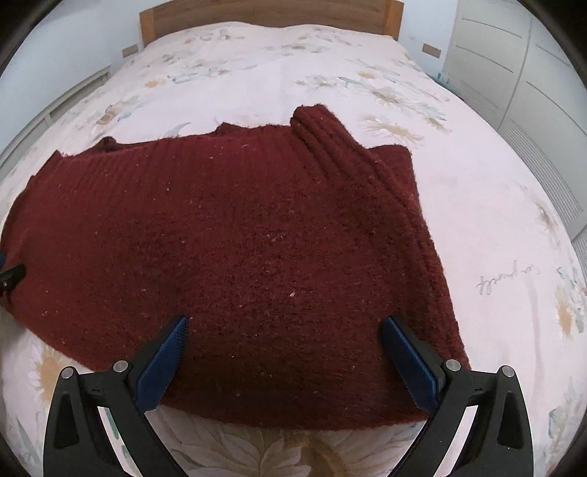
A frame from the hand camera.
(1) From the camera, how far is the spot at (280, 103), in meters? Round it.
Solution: I'd estimate 0.27m.
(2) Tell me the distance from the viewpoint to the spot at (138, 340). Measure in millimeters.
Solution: Close to 92mm.
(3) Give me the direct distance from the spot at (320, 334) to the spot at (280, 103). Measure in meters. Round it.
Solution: Roughly 0.30m.
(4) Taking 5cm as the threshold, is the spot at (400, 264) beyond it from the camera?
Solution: yes
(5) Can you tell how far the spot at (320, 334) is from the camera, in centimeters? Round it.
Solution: About 10cm from the camera.
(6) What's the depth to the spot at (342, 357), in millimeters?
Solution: It's roughly 94mm from the lens.
